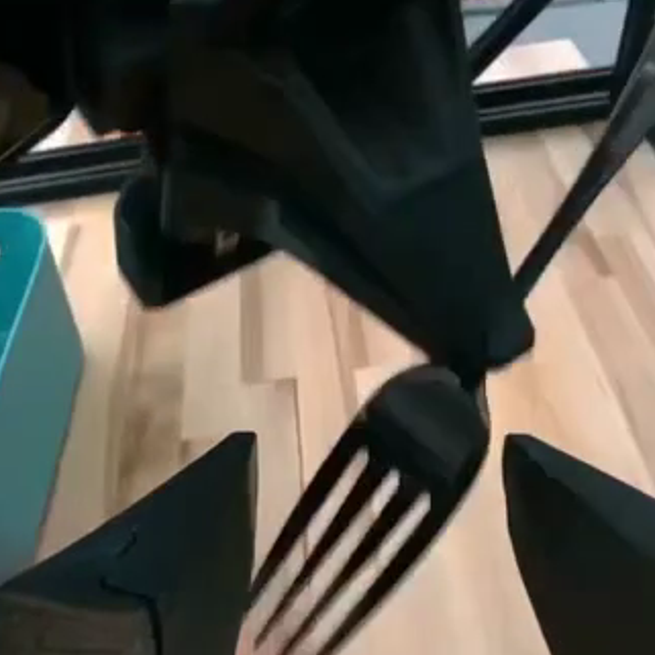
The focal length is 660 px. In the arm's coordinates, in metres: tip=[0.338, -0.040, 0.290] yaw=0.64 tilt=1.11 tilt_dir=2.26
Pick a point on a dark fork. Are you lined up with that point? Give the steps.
Dark fork: at (419, 429)
Spot straight below the gripper: (383, 463)
Offset right in the image ≈ 0.007 m
Offset up in the image ≈ 0.004 m
Image right, in the arm's axes = (cos(yaw), sin(yaw)) = (cos(0.64), sin(0.64)) = (0.802, 0.597)
Image up, in the arm's axes = (-sin(yaw), cos(yaw)) = (-0.597, 0.802)
Move = offset right × image right + offset up × image up = 0.007 × (0.802, 0.597) + 0.004 × (-0.597, 0.802) = (0.003, 0.007) m
New position = tip + move = (0.338, -0.040) + (0.003, 0.007) = (0.341, -0.033) m
Distance to move = √(0.003² + 0.007²) = 0.008 m
Lined up (within 0.02 m)? 0.008 < 0.02, so yes
